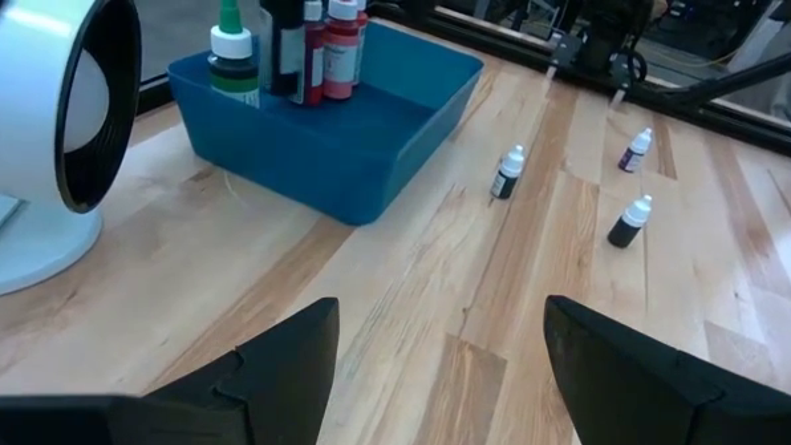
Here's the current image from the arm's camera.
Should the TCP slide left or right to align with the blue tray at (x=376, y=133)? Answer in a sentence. The blue tray at (x=376, y=133) is positioned to the gripper's left.
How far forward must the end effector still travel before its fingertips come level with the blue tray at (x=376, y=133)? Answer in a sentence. To be level with the blue tray at (x=376, y=133), the gripper must still advance 13.8 inches.
